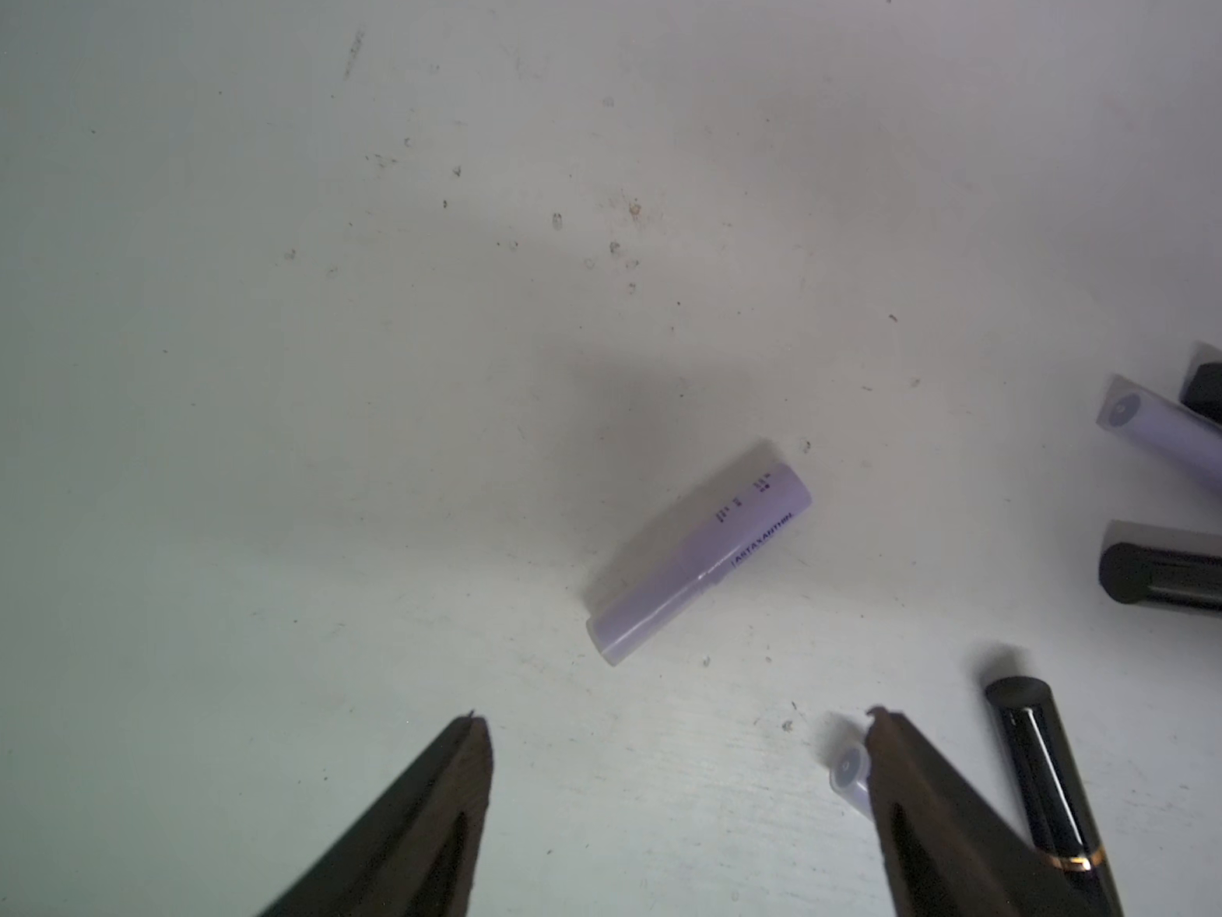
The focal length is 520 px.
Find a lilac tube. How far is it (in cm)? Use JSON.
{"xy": [762, 510], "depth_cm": 16.6}
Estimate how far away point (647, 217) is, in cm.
18.5
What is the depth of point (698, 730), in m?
0.176
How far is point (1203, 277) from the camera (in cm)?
19.8
